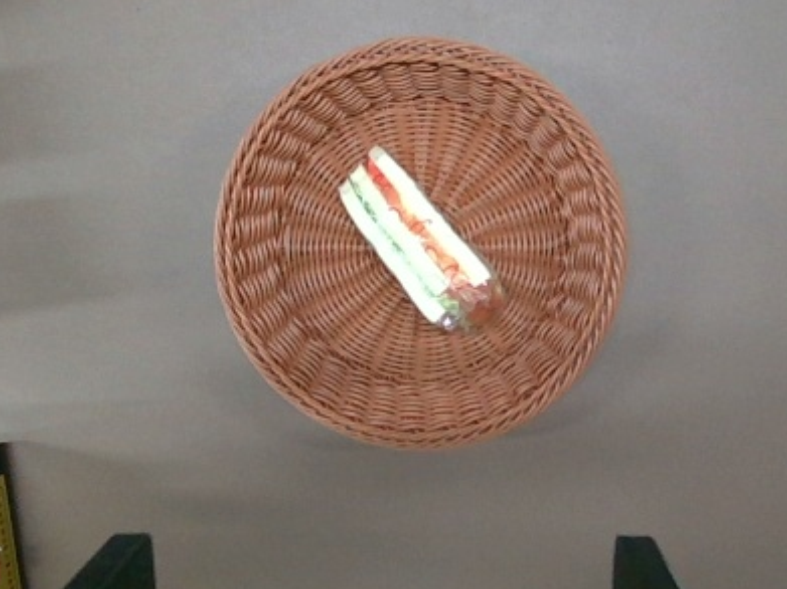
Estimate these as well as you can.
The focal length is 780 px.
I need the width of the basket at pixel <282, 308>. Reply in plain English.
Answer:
The basket at pixel <282, 308> is roughly 11.5 inches across.
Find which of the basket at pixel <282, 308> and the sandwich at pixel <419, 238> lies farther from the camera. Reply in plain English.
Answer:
Seen from the camera, of the basket at pixel <282, 308> and the sandwich at pixel <419, 238> the further one is the basket.
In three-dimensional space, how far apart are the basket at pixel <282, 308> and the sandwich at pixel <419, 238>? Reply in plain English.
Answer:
The straight-line distance between the basket at pixel <282, 308> and the sandwich at pixel <419, 238> is 5.8 inches.
